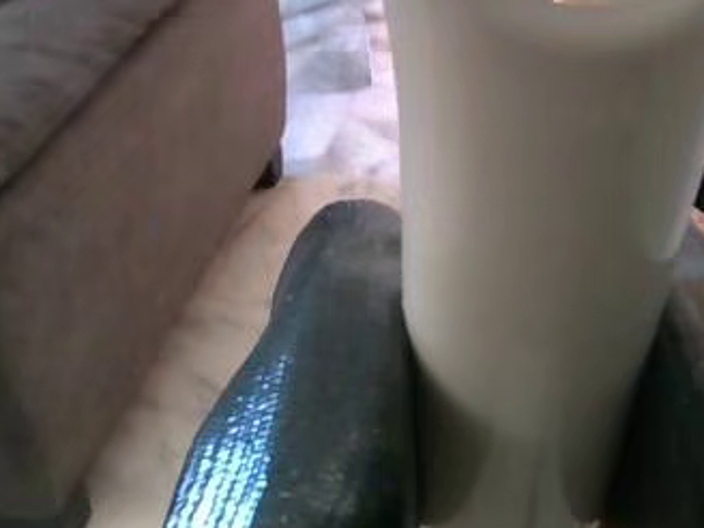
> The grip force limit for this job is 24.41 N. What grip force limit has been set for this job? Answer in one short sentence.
The grip force limit is 24.41 N.
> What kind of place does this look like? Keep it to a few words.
Indoors, beside brown furniture
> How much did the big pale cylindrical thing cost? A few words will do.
Can't tell from the photo.
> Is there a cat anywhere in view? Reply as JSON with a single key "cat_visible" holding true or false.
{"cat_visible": false}
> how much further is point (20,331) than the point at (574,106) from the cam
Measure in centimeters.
Approximately 87.2 centimetres.
